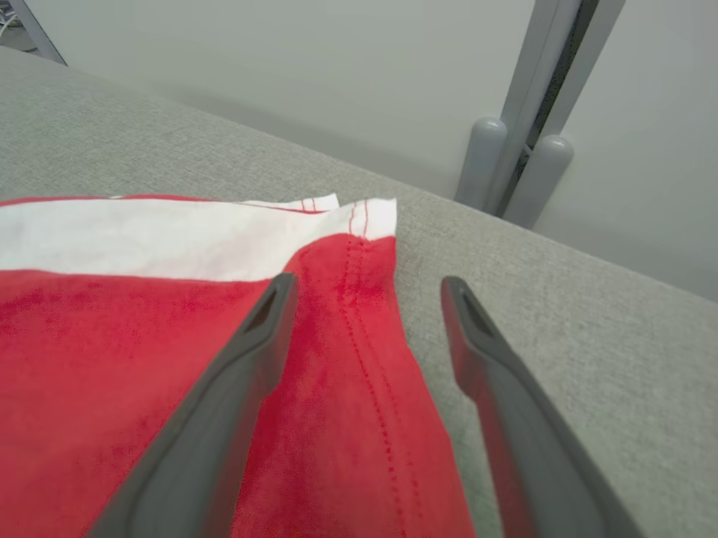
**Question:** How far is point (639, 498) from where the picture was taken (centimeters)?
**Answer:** It's 13 cm away.

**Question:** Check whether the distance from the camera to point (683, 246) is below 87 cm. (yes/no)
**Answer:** Yes.

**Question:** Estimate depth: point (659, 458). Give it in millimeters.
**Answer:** Somewhere near 133 mm.

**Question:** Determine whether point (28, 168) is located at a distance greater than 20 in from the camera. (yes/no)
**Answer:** No.

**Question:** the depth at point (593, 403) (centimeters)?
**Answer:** Maybe 13 cm.

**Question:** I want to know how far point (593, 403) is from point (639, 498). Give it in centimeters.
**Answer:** approx 4 cm

